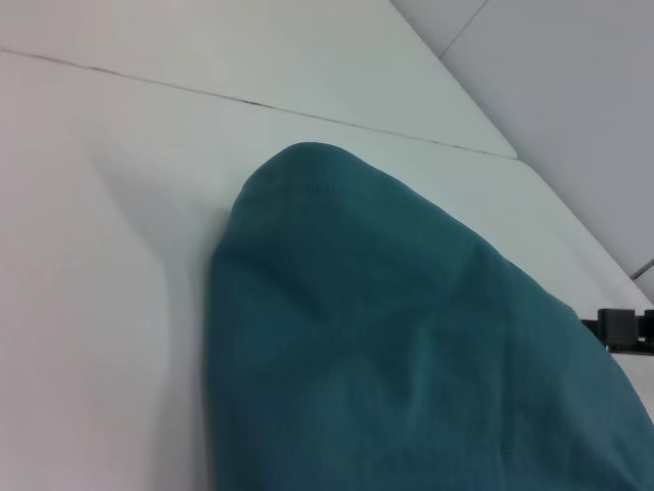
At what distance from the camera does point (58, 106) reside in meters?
0.292

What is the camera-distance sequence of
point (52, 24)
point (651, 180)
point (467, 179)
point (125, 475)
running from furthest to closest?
point (651, 180)
point (467, 179)
point (52, 24)
point (125, 475)

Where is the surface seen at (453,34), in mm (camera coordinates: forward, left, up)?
(864, -183, 297)

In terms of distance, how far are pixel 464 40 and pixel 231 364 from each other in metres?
0.736

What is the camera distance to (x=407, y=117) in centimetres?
60.8

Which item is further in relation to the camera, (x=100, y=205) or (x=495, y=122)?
(x=495, y=122)

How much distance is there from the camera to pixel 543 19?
78.1 cm

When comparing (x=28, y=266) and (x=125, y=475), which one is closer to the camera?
(x=125, y=475)

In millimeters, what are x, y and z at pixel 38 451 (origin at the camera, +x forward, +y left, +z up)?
(182, 81, -58)

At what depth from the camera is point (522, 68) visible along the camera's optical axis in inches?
31.52

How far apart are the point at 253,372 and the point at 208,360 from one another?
0.067 ft

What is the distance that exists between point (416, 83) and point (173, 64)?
391mm

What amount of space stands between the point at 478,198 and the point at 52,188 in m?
0.413

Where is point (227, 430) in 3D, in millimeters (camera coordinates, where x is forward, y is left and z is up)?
(219, 33, -63)

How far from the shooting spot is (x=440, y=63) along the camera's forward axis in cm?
85.4

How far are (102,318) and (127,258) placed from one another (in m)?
0.035

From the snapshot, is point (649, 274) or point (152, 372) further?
point (649, 274)

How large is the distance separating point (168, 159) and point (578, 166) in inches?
23.30

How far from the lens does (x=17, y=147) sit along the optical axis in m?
0.258

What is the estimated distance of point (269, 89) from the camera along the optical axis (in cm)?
45.1

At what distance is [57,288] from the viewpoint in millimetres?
223

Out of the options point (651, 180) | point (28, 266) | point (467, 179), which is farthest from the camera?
point (651, 180)

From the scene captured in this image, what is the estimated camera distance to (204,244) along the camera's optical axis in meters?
0.290
